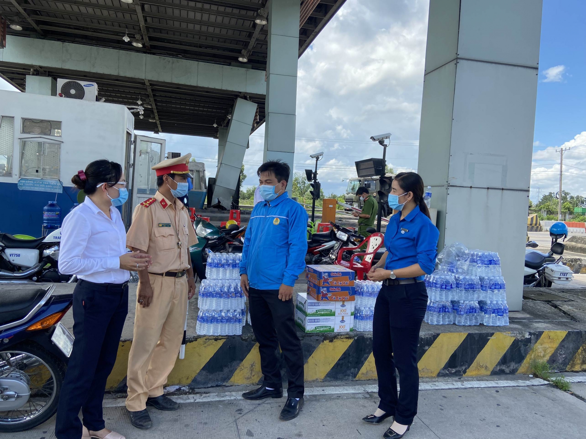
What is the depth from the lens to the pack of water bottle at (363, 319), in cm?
405.9
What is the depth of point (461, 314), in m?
4.352
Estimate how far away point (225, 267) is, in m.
3.904
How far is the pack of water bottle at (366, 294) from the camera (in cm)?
407.8
